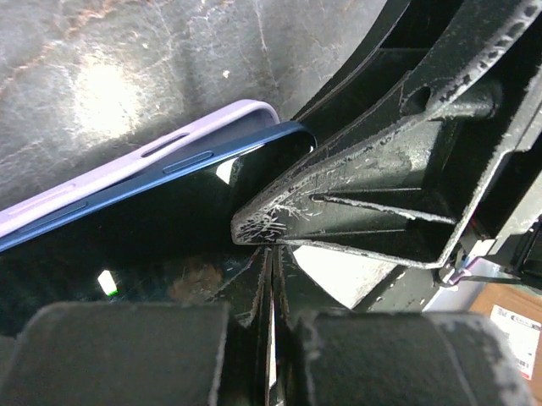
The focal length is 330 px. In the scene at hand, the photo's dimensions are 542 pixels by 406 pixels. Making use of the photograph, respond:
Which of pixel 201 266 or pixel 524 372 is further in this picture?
pixel 524 372

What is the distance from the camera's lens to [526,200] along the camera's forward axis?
10.2cm

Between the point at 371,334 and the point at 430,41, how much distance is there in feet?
0.384

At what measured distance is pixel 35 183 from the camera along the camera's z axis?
4.06 inches

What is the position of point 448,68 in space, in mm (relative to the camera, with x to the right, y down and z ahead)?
(42, -33, 80)

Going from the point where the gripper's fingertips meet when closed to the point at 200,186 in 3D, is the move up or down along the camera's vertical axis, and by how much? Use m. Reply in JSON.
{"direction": "up", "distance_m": 0.024}

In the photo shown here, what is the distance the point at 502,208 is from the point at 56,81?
146 mm

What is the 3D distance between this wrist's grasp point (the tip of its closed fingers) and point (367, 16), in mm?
137

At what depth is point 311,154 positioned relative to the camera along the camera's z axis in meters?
0.111

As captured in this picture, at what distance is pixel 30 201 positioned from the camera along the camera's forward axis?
98 millimetres

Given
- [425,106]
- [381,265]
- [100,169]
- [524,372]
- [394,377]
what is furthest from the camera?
[524,372]

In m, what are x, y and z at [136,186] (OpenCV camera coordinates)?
(-0.042, -0.005, 0.099)

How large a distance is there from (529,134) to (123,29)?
122 millimetres

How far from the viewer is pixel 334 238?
129 mm

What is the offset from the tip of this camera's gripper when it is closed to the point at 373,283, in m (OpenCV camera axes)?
(0.092, 0.055, 0.160)

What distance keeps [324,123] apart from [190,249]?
7.1 cm

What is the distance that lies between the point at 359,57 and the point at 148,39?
75 mm

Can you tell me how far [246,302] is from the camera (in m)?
0.080

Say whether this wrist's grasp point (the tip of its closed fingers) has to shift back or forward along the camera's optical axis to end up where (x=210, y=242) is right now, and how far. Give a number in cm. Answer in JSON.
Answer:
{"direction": "back", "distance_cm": 2.6}

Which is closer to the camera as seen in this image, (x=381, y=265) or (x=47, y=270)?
(x=47, y=270)

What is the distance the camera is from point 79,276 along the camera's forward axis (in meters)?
0.100

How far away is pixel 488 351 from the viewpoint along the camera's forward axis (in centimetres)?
3.1

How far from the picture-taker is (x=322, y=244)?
0.128 m

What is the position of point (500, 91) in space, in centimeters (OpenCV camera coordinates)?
(5.7, -2.8, 8.3)

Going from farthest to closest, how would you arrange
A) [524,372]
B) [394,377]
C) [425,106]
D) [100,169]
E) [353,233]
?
[524,372] → [353,233] → [100,169] → [425,106] → [394,377]

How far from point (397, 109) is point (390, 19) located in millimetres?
45

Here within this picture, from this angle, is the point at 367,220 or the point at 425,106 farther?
the point at 367,220
